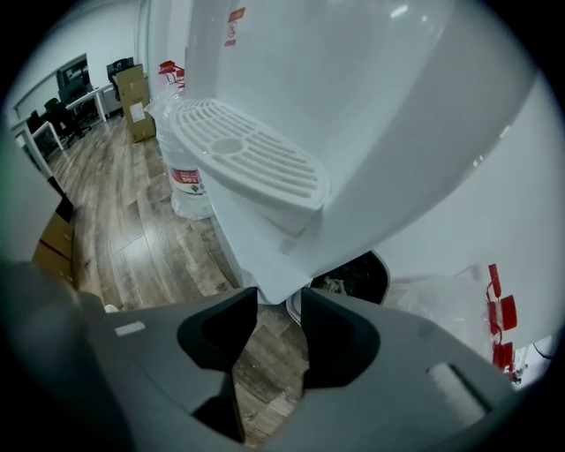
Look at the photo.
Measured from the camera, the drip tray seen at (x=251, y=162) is three inches away.
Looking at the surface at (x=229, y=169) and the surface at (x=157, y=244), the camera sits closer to the surface at (x=229, y=169).
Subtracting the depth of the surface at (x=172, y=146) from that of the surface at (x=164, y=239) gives seven inches.
